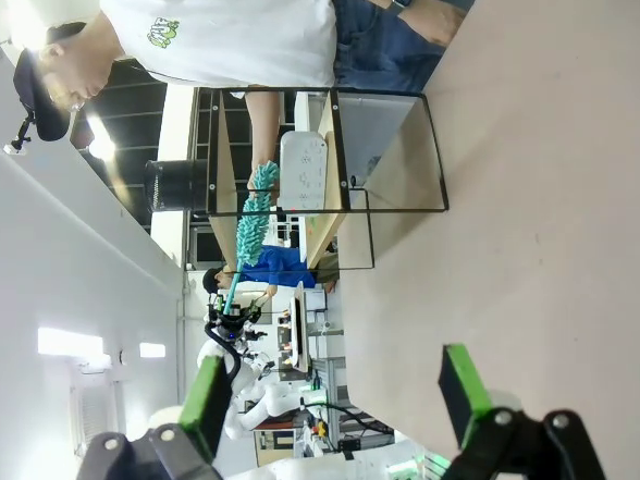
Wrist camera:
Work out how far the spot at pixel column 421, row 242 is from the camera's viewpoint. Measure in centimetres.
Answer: 65.0 centimetres
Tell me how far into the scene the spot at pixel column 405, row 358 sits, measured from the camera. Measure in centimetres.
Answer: 72.6 centimetres
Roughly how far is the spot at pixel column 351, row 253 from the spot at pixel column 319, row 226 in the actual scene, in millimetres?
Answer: 456 millimetres
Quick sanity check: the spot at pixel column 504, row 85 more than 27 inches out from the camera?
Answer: no
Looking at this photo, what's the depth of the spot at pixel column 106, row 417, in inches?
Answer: 107.8 inches
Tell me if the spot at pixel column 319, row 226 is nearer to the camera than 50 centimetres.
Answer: no
